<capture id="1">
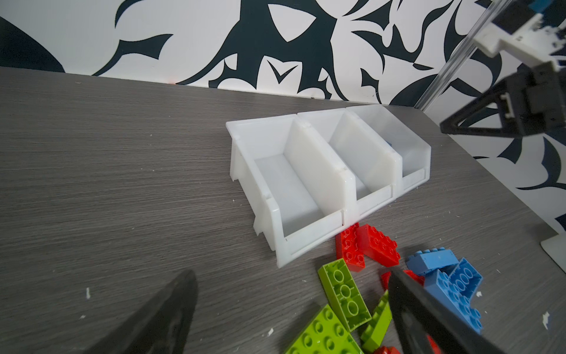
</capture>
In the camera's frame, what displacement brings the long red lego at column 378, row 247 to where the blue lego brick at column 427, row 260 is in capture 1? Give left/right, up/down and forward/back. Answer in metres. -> 0.07 right / 0.02 down / 0.00 forward
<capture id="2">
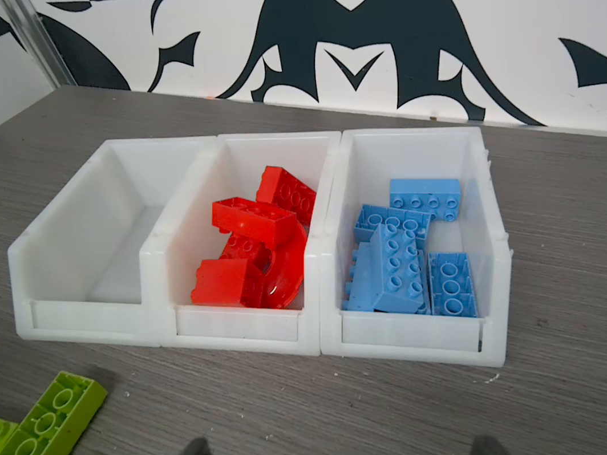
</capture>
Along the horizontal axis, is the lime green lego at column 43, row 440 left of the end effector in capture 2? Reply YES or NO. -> YES
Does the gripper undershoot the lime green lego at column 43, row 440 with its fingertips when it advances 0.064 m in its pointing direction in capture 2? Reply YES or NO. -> YES
